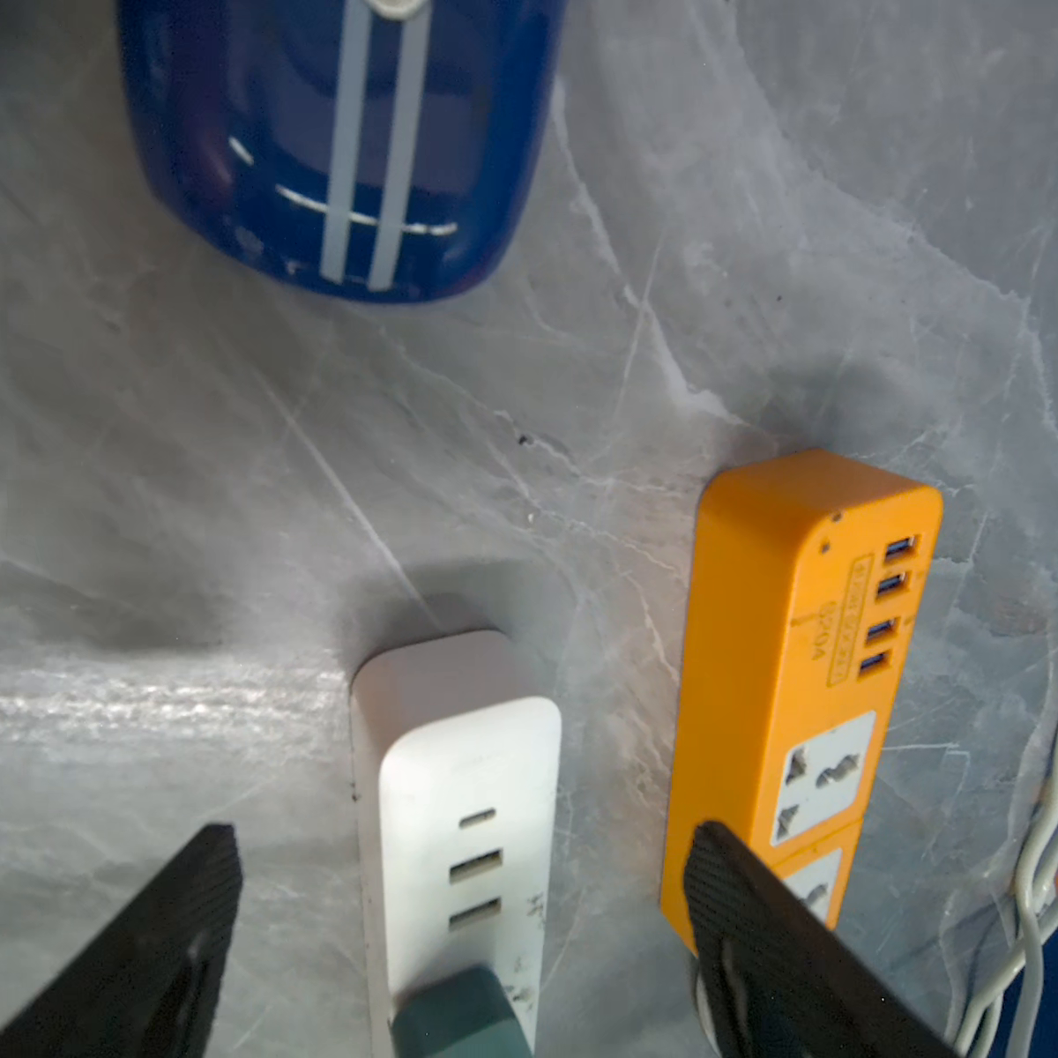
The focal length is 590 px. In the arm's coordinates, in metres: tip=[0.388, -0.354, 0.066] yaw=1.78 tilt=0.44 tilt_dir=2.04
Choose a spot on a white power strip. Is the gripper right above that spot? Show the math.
White power strip: pixel (454, 729)
Going straight down, the gripper lands at: (421, 762)
Error right in the image ≈ 0.006 m
Error up in the image ≈ 0.005 m
Image right, in the arm's axes = (cos(yaw), sin(yaw)) = (cos(1.78), sin(1.78)) = (-0.208, 0.978)
Image up, in the arm's axes = (-sin(yaw), cos(yaw)) = (-0.978, -0.208)
Move = error right × image right + error up × image up = 0.006 × (-0.208, 0.978) + 0.005 × (-0.978, -0.208) = (-0.006, 0.005) m
New position = tip + move = (0.388, -0.354) + (-0.006, 0.005) = (0.382, -0.349) m
Distance to move = √((-0.006)² + 0.005²) = 0.008 m
Lined up (within 0.02 m)? 0.008 < 0.02, so yes
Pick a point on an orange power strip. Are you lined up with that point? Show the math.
Orange power strip: pixel (818, 531)
Going straight down, the gripper lands at: (421, 762)
Error right in the image ≈ 0.091 m
Error up in the image ≈ 0.032 m
Image right, in the arm's axes = (cos(yaw), sin(yaw)) = (cos(1.78), sin(1.78)) = (-0.208, 0.978)
Image up, in the arm's axes = (-sin(yaw), cos(yaw)) = (-0.978, -0.208)
Move = error right × image right + error up × image up = 0.091 × (-0.208, 0.978) + 0.032 × (-0.978, -0.208) = (-0.050, 0.082) m
New position = tip + move = (0.388, -0.354) + (-0.050, 0.082) = (0.338, -0.272) m
Distance to move = √((-0.050)² + 0.082²) = 0.096 m
Lined up (within 0.02 m)? 0.096 ≥ 0.02, so no
